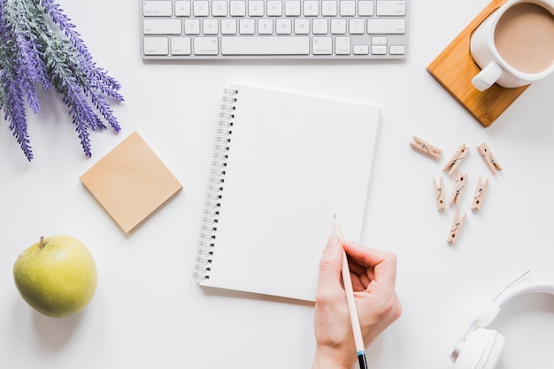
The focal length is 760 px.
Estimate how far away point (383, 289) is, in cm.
74.3
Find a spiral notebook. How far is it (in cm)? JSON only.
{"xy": [283, 188], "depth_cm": 78.6}
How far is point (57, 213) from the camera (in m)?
0.792
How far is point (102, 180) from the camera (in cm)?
78.4
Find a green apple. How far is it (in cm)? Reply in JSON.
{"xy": [56, 276], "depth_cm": 73.5}
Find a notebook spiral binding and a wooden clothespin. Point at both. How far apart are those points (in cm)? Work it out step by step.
Notebook spiral binding: pixel (215, 186), depth ≈ 78.6 cm
Wooden clothespin: pixel (456, 227), depth ≈ 79.1 cm
Offset in the image plane ≈ 25.5 cm
Depth offset = 79.1 − 78.6 = 0.5 cm
Straight-line distance = √(offset in the image plane² + depth offset²) = √(25.5² + 0.5²) = 25.5 cm
